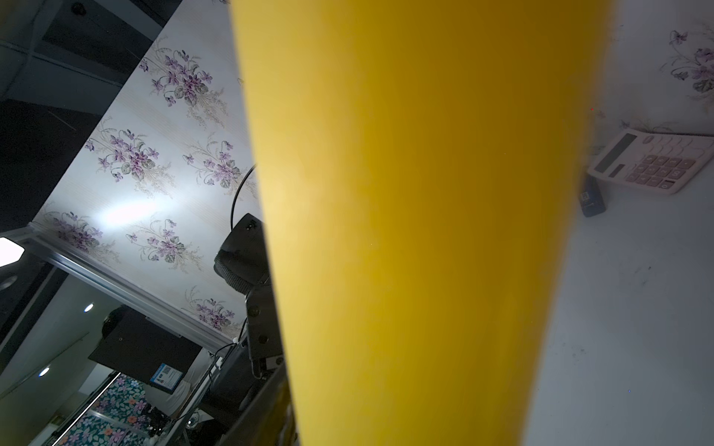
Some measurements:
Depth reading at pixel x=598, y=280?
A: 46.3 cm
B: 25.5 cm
A
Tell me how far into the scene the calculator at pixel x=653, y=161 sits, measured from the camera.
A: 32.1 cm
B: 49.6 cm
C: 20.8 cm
B
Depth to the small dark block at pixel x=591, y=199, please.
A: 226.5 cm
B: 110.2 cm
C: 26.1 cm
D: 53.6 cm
D
